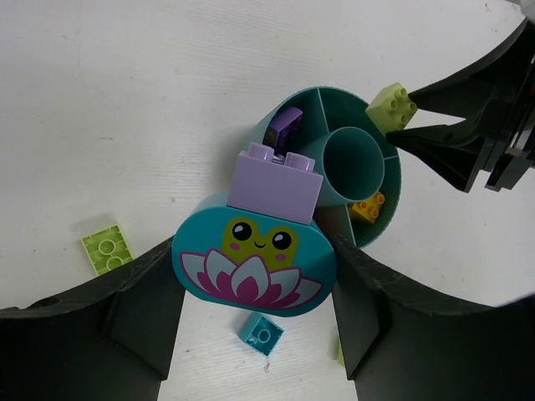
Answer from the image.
Along its longest axis, the lilac brick measures 3.1 cm.
The estimated distance from the lilac brick at (x=276, y=179) to the dish at (x=380, y=210) is 23.2 cm.
Side to side, the width of the lilac brick is about 2.1 cm.
Between the lilac brick and the dish, the greater distance from the camera belongs to the dish.
